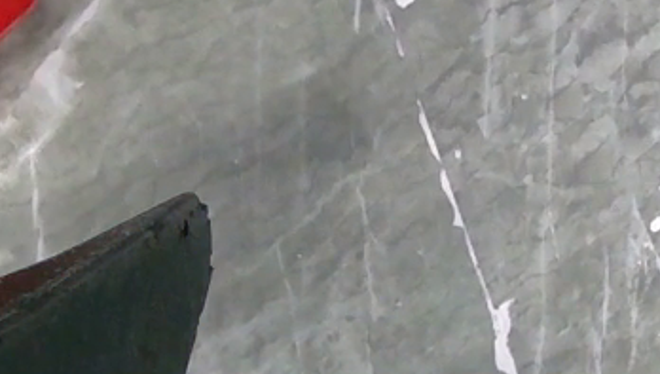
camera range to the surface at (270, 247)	11.3 inches
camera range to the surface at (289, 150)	11.4 inches
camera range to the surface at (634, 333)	12.9 inches
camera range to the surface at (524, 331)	12.4 inches
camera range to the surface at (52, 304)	4.1 inches
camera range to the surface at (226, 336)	11.2 inches
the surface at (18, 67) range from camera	10.5 inches
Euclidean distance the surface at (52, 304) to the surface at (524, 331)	9.5 inches
